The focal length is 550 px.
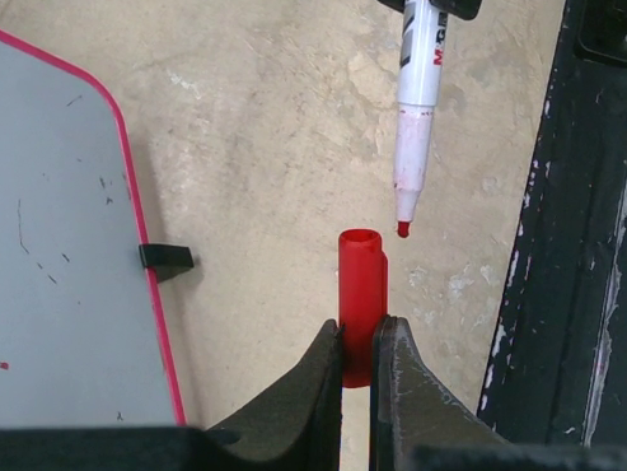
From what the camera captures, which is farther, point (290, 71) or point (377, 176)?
point (290, 71)

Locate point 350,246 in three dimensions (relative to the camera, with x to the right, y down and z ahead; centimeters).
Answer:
(0.9, 0.3, 13.4)

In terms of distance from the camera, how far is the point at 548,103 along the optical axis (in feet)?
1.128

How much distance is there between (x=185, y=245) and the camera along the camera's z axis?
337 mm

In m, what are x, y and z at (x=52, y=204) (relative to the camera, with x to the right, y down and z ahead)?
(-0.118, -0.014, 0.271)

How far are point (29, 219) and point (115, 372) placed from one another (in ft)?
0.252

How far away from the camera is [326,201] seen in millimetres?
338

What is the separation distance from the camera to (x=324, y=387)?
0.317 ft

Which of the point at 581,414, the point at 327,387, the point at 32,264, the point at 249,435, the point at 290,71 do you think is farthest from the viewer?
the point at 290,71

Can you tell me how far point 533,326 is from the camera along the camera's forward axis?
30.6cm

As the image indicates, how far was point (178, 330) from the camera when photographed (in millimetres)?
323

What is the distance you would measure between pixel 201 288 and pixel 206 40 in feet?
0.543

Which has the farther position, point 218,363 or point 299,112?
point 299,112

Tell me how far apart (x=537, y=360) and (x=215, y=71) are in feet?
0.885

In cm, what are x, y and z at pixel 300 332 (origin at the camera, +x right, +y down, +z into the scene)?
(-0.6, 5.6, 31.8)

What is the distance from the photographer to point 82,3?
1.270 ft

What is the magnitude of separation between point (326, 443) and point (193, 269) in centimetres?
27.1

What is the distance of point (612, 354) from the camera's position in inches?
11.59

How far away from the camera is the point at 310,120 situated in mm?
354

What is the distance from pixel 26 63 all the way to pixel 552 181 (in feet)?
0.971

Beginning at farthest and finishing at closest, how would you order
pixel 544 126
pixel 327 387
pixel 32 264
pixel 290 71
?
pixel 290 71 > pixel 544 126 > pixel 32 264 > pixel 327 387

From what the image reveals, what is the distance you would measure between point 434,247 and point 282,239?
3.59 inches

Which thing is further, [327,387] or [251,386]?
[251,386]
